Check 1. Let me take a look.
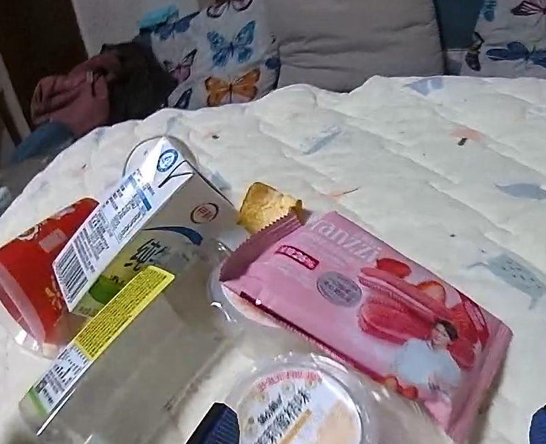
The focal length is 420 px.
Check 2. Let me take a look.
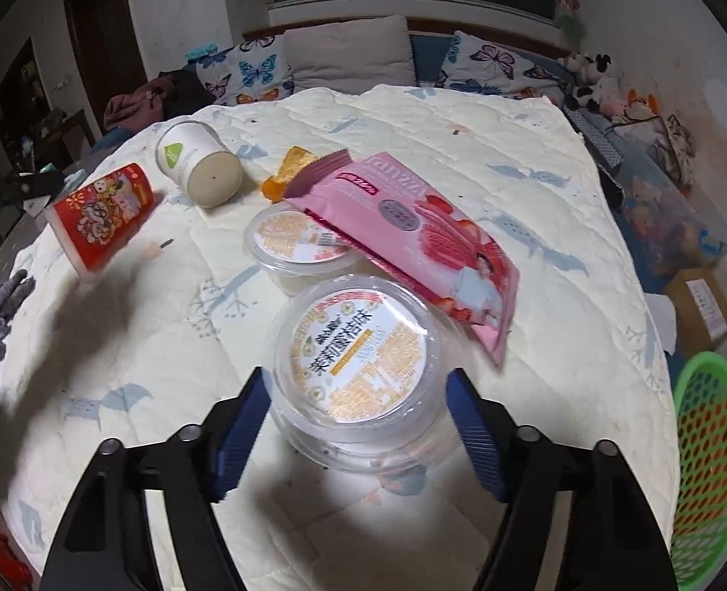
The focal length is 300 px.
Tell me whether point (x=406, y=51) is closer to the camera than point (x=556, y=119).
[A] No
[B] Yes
A
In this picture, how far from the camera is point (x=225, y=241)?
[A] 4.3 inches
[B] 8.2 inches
B
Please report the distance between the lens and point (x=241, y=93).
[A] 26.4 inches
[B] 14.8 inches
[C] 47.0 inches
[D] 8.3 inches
C
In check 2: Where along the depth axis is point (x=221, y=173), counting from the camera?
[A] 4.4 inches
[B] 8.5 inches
B
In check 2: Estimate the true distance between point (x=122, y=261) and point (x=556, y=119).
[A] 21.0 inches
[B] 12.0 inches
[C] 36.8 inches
A
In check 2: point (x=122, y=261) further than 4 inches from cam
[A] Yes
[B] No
A
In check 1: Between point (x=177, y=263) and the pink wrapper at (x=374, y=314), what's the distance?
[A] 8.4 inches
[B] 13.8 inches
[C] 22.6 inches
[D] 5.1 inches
D
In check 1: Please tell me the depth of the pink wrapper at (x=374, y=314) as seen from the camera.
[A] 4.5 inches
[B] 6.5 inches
B
